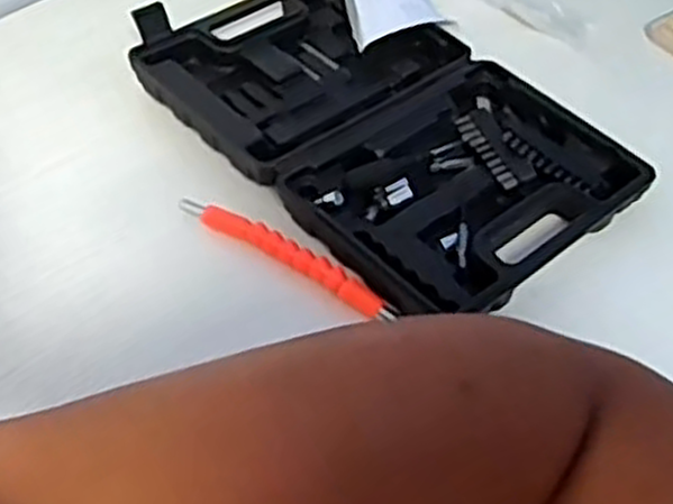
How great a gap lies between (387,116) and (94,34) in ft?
0.908

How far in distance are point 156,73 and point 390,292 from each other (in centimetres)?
25.9

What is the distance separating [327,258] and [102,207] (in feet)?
0.521

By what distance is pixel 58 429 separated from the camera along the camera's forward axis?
21.2 centimetres

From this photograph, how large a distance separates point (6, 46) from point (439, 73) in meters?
0.364

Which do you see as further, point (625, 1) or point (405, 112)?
point (625, 1)

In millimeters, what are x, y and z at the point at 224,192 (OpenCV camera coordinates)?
(-76, -40, 610)

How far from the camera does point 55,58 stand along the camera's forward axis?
73.3 centimetres

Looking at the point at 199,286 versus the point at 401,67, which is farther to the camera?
the point at 401,67

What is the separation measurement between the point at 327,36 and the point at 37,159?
0.248 meters

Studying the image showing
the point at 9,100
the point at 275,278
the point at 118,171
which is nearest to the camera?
the point at 275,278

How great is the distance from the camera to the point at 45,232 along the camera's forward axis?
23.31 inches

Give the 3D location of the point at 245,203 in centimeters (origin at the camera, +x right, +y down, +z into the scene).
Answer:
(-6.1, -3.3, 60.4)

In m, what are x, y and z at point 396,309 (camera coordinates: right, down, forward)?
(0.037, 0.036, 0.552)

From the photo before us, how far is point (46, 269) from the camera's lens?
57.2 centimetres

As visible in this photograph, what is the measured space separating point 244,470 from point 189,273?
35.1 centimetres

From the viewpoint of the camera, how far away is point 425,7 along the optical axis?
71.9 centimetres

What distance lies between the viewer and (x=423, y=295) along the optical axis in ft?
1.766

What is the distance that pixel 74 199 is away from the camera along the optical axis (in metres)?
0.612

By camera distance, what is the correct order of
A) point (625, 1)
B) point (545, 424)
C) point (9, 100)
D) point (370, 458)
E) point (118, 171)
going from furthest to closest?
point (625, 1)
point (9, 100)
point (118, 171)
point (545, 424)
point (370, 458)

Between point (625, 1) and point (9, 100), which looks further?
point (625, 1)

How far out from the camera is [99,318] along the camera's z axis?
55.3 centimetres

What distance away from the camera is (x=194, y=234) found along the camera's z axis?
0.588m
